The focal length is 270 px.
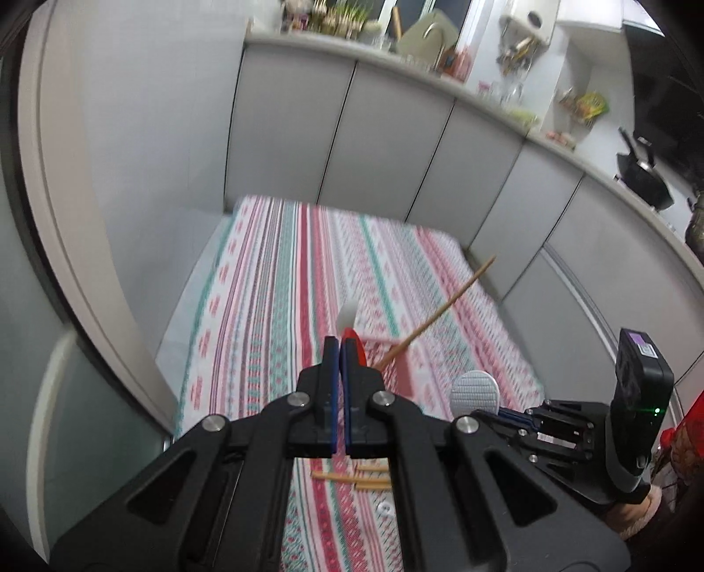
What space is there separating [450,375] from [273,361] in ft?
0.861

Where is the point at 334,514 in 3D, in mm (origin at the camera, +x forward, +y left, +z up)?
(198, 8, -232)

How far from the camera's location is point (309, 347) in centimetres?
35.1

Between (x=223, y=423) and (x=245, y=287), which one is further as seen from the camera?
(x=245, y=287)

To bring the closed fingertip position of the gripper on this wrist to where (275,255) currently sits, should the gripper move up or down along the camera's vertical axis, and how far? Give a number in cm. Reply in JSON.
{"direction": "up", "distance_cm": 8.3}

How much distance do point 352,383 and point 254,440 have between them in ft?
0.137

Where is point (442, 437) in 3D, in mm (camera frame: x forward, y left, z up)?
(66, -29, -45)

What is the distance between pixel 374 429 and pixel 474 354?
424 millimetres

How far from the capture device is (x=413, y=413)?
0.233 ft

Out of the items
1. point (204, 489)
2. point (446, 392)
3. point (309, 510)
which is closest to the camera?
point (204, 489)

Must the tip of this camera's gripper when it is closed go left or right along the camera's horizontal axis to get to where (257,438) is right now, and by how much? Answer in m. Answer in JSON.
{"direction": "left", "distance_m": 0.022}

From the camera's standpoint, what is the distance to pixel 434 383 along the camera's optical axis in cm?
36.0

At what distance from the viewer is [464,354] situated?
42.0 centimetres

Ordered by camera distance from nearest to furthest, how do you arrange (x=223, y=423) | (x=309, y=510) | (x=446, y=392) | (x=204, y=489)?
(x=204, y=489) → (x=223, y=423) → (x=309, y=510) → (x=446, y=392)

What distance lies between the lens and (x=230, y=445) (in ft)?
0.204

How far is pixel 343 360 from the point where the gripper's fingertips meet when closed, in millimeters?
23

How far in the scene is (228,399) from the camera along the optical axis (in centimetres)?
26.3

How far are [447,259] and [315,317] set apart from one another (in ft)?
1.351

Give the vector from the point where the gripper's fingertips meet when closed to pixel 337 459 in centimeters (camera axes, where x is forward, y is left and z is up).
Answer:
(11.7, 0.5, -15.5)

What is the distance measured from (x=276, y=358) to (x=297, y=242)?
258 mm

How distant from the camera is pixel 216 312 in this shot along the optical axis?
34.5 cm

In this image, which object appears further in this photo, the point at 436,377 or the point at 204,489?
the point at 436,377

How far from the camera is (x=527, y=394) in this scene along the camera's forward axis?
0.382 meters

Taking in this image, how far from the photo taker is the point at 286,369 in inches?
12.42

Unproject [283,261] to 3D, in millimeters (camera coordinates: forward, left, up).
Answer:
(465, 102, 36)

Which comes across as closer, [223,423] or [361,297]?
[223,423]

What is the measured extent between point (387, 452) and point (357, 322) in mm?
344
